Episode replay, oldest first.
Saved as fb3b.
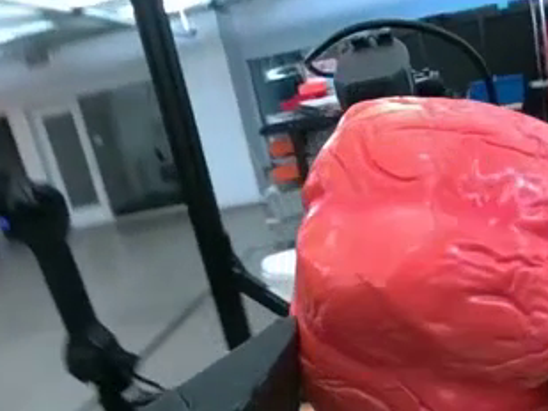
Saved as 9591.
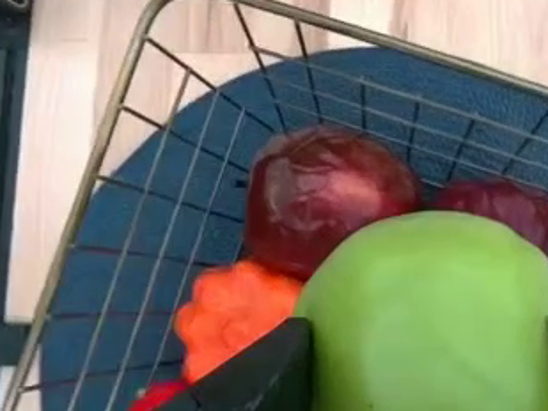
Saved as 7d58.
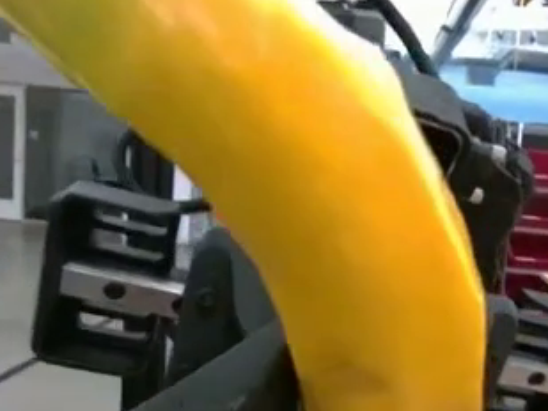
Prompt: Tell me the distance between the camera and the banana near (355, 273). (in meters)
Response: 0.08

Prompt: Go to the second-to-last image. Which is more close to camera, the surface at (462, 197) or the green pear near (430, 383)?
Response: green pear near (430, 383)

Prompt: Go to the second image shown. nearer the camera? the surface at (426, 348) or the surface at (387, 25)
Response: surface at (426, 348)

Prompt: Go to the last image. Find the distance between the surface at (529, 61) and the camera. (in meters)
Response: 4.43

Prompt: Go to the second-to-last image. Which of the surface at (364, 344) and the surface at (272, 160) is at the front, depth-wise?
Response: surface at (364, 344)

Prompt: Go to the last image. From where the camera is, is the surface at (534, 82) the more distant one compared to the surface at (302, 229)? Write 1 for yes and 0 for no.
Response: 1

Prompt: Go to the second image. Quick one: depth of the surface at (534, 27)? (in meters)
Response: 0.32

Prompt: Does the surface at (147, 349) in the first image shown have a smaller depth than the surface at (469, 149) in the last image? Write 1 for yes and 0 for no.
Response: 0

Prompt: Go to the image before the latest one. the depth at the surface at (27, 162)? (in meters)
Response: 0.38

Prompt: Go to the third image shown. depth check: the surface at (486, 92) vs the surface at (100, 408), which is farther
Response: surface at (486, 92)

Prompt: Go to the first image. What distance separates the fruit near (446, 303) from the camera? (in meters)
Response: 0.08

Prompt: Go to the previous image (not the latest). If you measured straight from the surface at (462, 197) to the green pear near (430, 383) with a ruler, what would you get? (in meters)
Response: 0.19

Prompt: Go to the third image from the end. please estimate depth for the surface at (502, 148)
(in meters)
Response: 0.09

